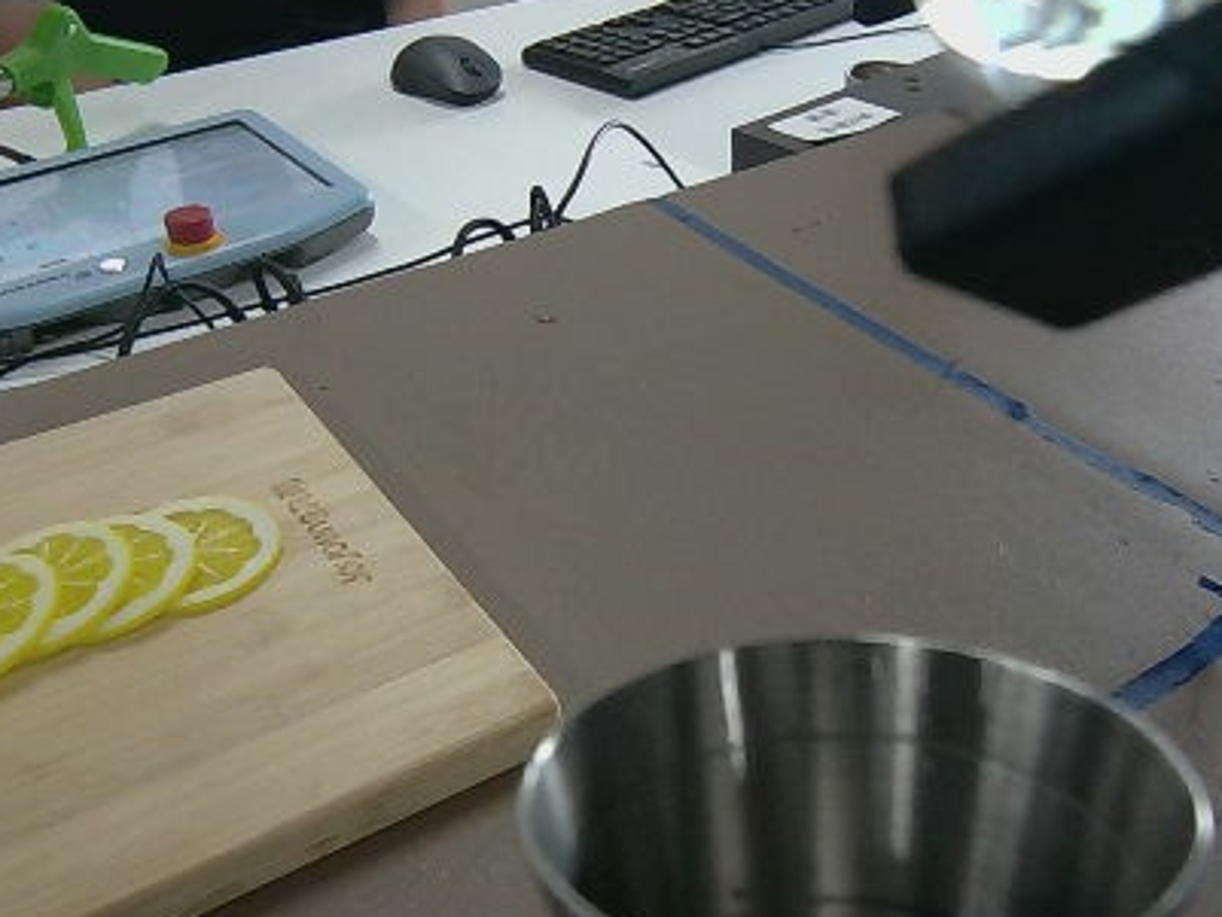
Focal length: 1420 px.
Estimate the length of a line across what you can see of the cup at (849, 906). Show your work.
Real size ≈ 4.3 cm
Edges: (553, 906), (1177, 906)
Size in pixels = 1177 − 553 = 624 px
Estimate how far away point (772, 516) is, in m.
0.506
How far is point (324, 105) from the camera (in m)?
1.167
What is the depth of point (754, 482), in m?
0.524
